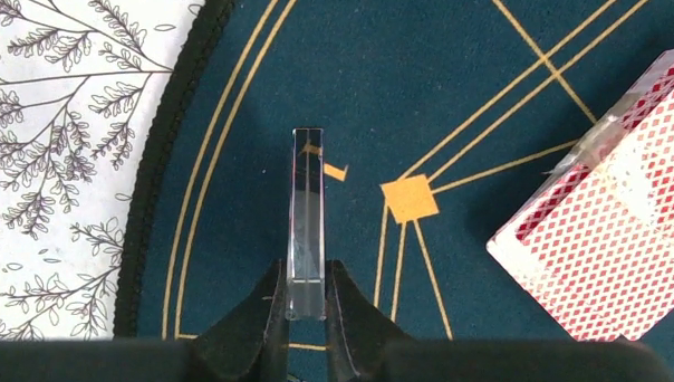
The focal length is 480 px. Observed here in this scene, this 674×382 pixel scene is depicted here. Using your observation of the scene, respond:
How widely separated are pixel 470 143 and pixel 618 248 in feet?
0.197

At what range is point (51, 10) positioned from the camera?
0.484 ft

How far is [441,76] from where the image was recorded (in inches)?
6.30

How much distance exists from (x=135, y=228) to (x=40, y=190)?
35mm

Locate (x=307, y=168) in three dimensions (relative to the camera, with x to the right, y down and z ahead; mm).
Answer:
(-9, -7, 149)

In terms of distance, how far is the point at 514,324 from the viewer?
18.9 cm

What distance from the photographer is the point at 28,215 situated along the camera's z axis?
0.164 meters

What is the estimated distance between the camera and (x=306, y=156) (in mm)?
151

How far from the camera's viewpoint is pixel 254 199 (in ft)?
0.547

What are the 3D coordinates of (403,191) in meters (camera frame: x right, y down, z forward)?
(0.023, 0.000, 0.170)

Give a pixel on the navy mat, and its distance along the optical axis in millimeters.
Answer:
(467, 54), 159 millimeters

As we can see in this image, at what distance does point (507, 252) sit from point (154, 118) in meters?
0.125

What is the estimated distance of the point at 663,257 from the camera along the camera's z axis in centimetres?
16.5

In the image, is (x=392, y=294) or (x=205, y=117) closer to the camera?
(x=205, y=117)

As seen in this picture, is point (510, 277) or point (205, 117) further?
point (510, 277)

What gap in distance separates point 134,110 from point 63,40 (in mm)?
30

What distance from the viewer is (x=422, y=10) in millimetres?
154
